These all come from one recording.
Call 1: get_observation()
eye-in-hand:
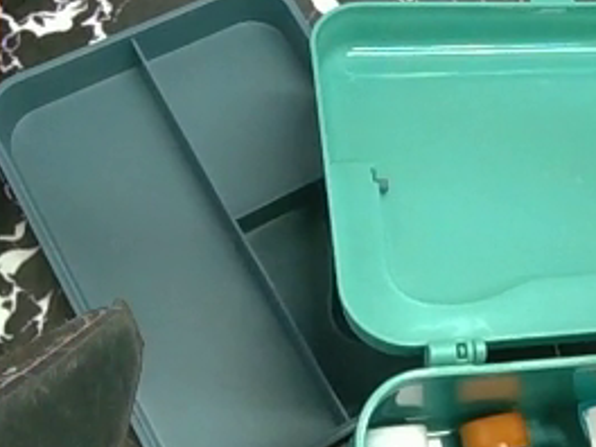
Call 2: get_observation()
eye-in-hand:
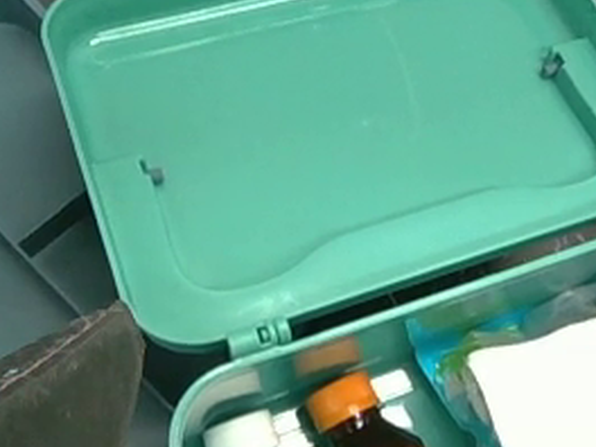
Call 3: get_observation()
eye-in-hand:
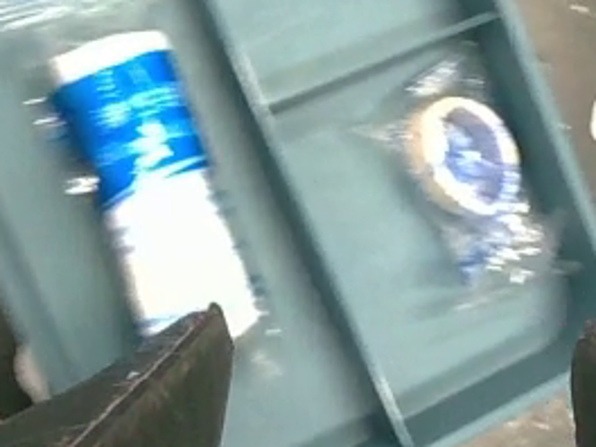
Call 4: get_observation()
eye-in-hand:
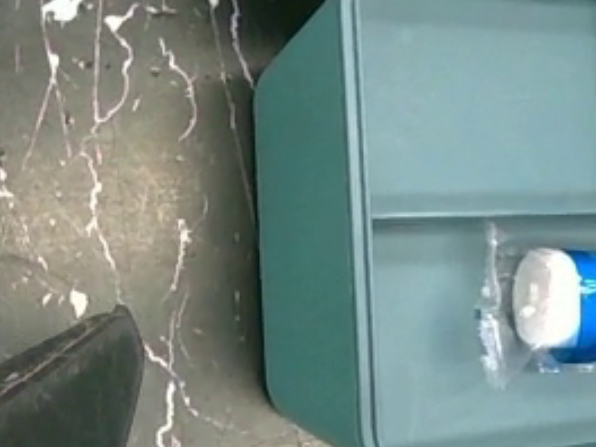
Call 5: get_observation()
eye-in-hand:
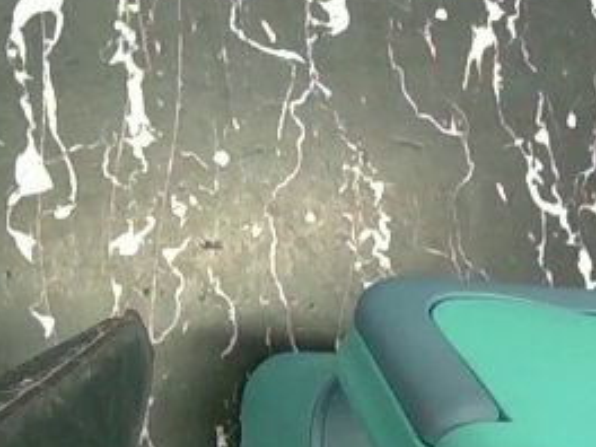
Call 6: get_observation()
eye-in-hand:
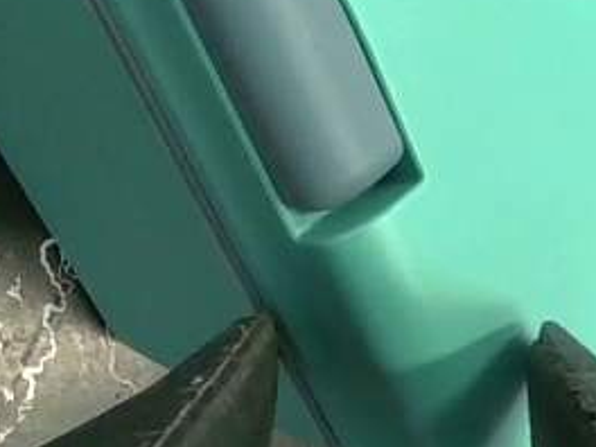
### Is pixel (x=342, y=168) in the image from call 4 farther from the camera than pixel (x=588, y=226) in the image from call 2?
No

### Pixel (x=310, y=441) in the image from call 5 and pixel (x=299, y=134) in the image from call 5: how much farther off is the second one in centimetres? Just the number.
12.4

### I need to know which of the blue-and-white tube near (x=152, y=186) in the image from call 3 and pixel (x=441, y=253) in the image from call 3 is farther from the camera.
pixel (x=441, y=253) in the image from call 3

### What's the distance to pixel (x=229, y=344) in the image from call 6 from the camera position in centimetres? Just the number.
12.8

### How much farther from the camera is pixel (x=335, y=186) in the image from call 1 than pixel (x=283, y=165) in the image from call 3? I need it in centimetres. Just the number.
9.0

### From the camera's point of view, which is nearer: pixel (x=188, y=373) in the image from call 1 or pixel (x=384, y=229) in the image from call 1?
pixel (x=384, y=229) in the image from call 1

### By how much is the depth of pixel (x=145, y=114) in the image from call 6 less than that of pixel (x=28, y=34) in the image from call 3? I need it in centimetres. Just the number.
9.4

